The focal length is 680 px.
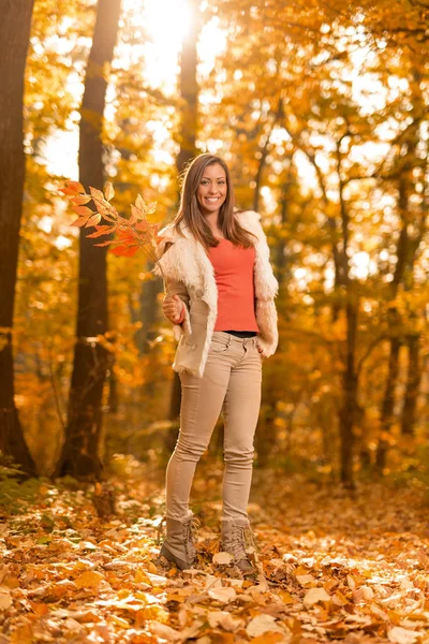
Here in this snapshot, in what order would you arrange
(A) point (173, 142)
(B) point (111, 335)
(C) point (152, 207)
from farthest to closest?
(A) point (173, 142), (B) point (111, 335), (C) point (152, 207)

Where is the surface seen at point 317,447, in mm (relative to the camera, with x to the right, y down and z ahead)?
(1924, 2323, 12695)

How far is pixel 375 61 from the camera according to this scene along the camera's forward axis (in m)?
7.56

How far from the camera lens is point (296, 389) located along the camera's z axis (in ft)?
40.3

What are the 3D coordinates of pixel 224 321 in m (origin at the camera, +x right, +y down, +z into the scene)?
(0.05, 0.00, 3.64)

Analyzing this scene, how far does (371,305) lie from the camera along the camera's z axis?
9.59 m

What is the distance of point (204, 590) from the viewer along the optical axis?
318 centimetres

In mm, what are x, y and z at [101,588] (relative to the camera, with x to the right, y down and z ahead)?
(-534, 1257, 3221)

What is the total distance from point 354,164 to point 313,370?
3.87m

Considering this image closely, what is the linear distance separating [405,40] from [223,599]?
4879 mm

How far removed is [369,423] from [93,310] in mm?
5904

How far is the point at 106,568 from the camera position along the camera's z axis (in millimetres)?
3578

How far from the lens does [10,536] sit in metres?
4.14

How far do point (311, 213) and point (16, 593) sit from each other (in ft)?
35.6

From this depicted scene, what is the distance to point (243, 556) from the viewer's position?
364cm

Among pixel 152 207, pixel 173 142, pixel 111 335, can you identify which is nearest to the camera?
pixel 152 207

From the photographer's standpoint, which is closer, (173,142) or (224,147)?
(173,142)

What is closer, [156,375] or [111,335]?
[111,335]

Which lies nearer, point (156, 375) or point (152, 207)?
point (152, 207)

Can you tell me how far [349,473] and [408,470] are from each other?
2.65 ft

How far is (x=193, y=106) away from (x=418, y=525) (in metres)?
5.05

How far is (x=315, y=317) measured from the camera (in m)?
11.0

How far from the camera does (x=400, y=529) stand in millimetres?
6523
